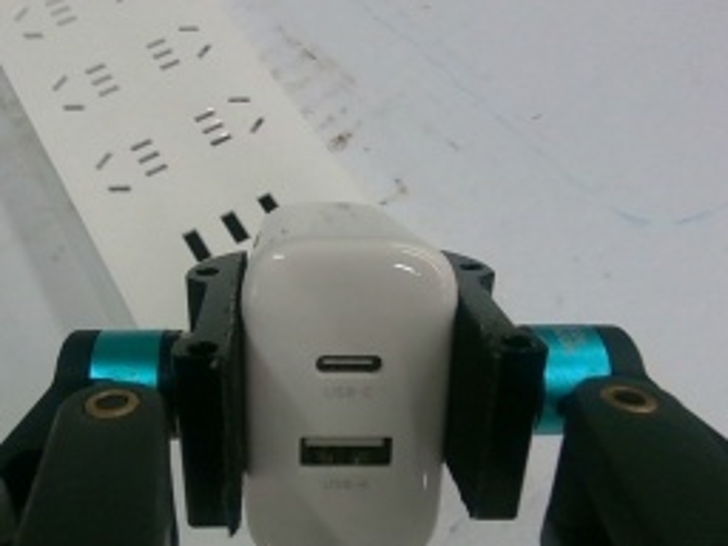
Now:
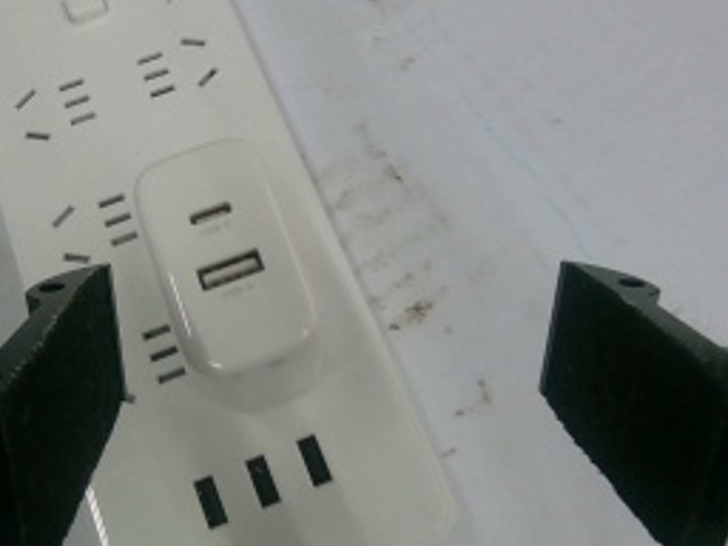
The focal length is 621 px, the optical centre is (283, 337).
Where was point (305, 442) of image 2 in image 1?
[263, 197]
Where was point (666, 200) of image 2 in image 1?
[516, 47]
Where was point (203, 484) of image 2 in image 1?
[189, 234]
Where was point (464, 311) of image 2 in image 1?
[376, 136]
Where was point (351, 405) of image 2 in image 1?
[293, 170]
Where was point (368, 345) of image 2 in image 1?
[300, 132]
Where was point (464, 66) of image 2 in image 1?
out of view
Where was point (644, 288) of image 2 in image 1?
on the gripper
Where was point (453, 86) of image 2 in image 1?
out of view
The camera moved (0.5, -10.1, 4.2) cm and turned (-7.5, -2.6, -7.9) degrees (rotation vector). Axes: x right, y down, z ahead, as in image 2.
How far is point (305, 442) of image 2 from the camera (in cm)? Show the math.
Match in image 1: (263, 197)
Lens distortion: small
With the camera's turn undone = (263, 197) rotated by (7.5, 2.6, 7.9) degrees = (317, 109)
Shift in y = 109 - 442 = -333 px
Pixels from centre = 109 - 337 = -228 px
Depth = (focal length * move down - pixels from centre * move ahead) / shift = (621 * (-10.1) - (-228) * 4.2) / (-333) = (-6272.1 - (-957.6)) / (-333) = -5314.5 / (-333) = 16.0 cm
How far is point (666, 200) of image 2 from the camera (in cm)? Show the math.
Match in image 1: (516, 47)
Lens distortion: small
With the camera's turn undone = (516, 47) rotated by (7.5, 2.6, 7.9) degrees = (614, -25)
Shift in y = -25 - 200 = -225 px
Pixels from centre = -25 - 337 = -362 px
Depth = (focal length * move down - pixels from centre * move ahead) / shift = (621 * (-10.1) - (-362) * 4.2) / (-225) = (-6272.1 - (-1520.4)) / (-225) = -4751.7 / (-225) = 21.1 cm
